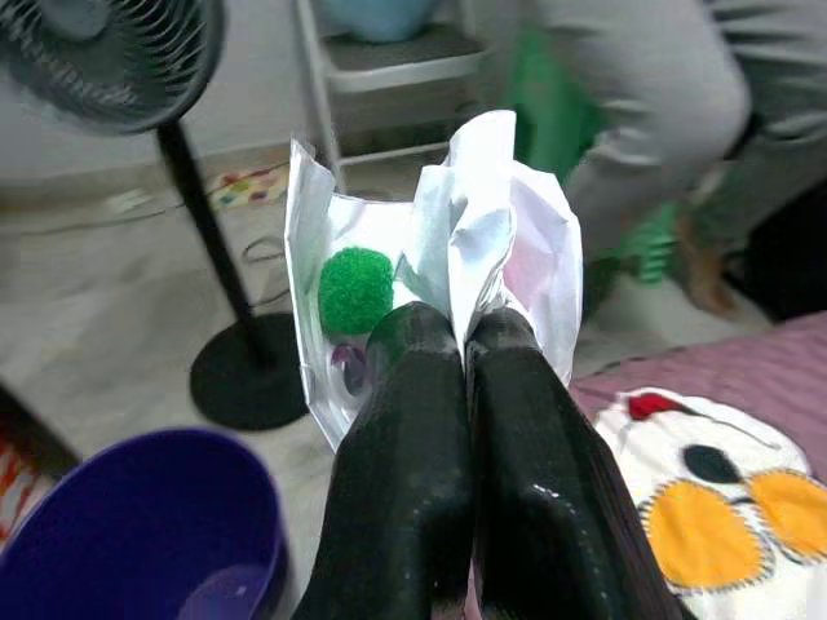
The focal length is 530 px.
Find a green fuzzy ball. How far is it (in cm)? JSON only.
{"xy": [355, 291], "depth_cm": 11.2}
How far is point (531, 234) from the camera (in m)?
0.117
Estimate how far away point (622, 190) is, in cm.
67.9
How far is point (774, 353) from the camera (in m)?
0.446
